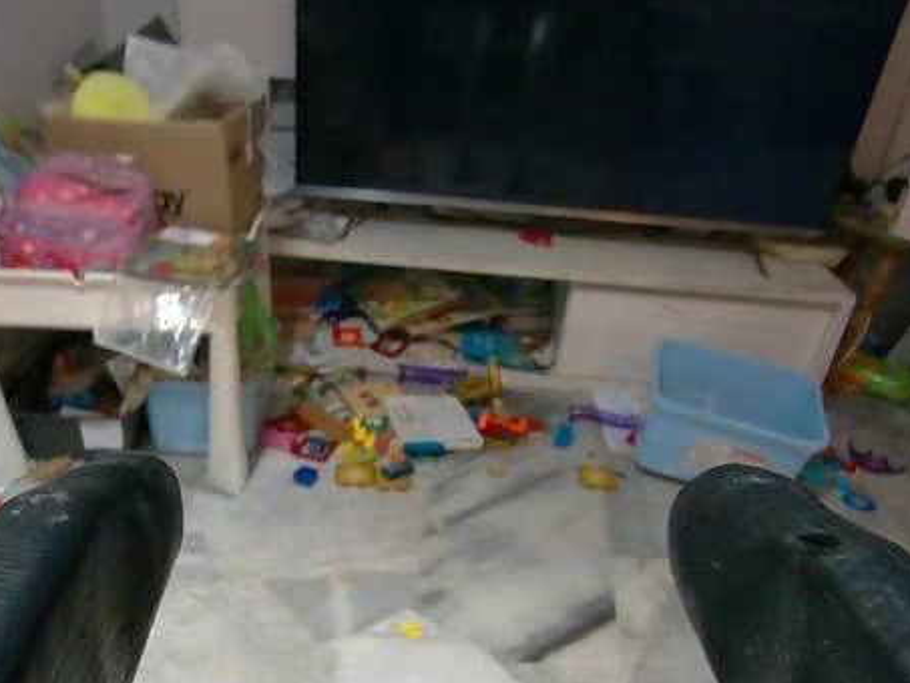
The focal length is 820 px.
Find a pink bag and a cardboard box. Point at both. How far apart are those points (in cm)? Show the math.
Pink bag: pixel (77, 215), depth ≈ 120.8 cm
Cardboard box: pixel (209, 175), depth ≈ 130.4 cm
Gap across the image ≈ 19.8 cm
Depth gap = 130.4 - 120.8 = 9.6 cm
Distance = √(gap across the image² + depth gap²) = √(19.8² + 9.6²) = 22.0 cm
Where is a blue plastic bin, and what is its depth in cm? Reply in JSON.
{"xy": [179, 400], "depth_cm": 143.5}
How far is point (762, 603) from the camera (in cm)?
8.1
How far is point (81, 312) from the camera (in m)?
1.251
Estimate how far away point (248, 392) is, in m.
1.427
